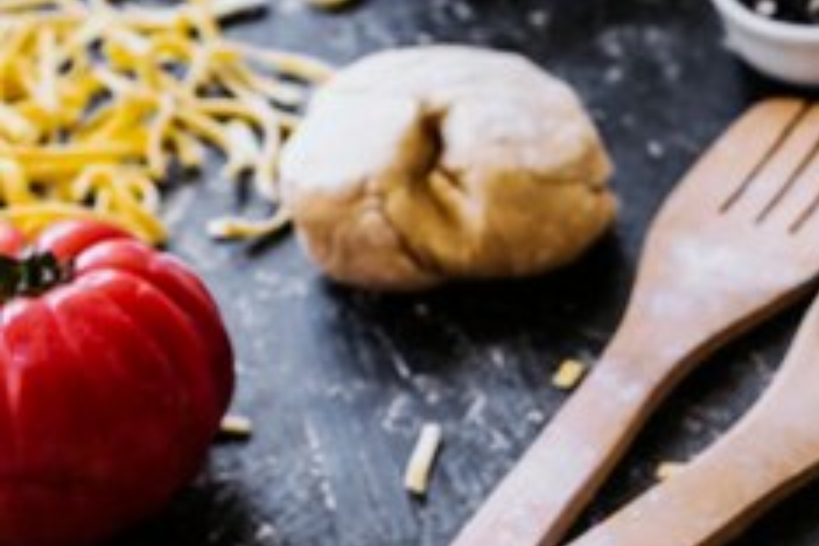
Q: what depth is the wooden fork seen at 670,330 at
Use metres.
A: Estimated at 0.967 m.
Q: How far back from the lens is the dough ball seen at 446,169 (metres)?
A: Looks like 0.977 m.
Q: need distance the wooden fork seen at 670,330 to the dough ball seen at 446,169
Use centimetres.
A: Somewhere around 6.9 cm.
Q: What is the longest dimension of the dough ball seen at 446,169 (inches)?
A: About 3.2 in.
